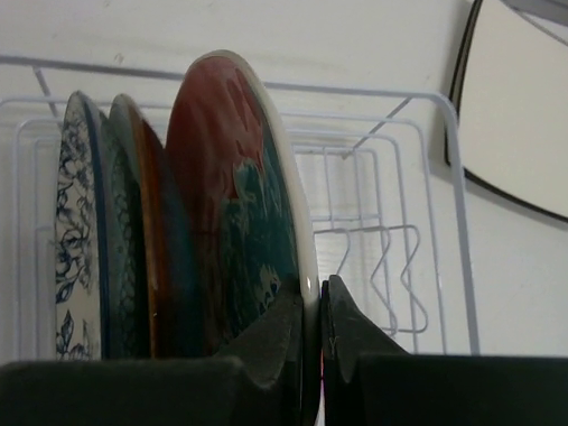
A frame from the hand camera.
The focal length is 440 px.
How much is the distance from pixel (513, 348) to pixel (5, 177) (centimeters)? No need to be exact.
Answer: About 48 cm.
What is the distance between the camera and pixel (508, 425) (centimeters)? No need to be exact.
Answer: About 3 cm.
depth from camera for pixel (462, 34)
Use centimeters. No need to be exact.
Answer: About 48 cm.
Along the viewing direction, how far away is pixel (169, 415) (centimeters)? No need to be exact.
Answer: About 3 cm.
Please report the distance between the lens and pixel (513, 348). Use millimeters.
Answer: About 444 mm.
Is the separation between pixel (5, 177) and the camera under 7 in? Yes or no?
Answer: No.
